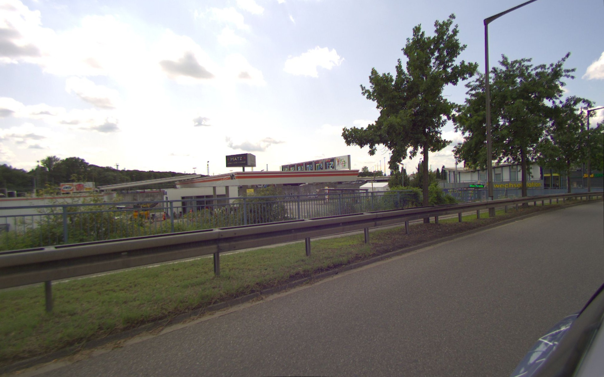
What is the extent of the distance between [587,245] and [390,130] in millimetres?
5552

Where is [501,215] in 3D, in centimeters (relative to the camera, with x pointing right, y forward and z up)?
(863, 1326, -126)

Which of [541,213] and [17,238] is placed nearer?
[17,238]

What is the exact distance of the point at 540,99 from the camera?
17.6 metres

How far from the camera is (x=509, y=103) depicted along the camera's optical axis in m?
18.9

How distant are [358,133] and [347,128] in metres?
0.45

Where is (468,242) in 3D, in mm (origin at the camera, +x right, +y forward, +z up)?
(4352, 7986, -1421)

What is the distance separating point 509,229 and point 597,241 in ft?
7.43

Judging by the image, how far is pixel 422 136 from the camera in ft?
30.6

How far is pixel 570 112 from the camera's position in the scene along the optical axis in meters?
18.3

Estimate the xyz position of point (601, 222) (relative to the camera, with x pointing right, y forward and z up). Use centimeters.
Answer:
(1209, 1242, -145)

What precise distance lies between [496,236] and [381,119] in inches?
186

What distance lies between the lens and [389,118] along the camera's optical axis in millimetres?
8364

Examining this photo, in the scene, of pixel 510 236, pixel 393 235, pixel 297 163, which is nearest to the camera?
pixel 393 235

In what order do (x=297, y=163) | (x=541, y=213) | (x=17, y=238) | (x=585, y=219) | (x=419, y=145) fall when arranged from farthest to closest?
1. (x=297, y=163)
2. (x=541, y=213)
3. (x=585, y=219)
4. (x=419, y=145)
5. (x=17, y=238)

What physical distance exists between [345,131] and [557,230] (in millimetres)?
7777

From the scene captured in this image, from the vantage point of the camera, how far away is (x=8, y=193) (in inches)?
1285

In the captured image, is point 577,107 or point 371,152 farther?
point 577,107

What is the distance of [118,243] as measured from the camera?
7.17 m

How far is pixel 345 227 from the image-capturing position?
20.9 ft

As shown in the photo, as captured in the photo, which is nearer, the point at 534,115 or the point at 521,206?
the point at 534,115

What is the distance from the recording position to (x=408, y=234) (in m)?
8.34

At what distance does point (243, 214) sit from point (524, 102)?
17.0 meters
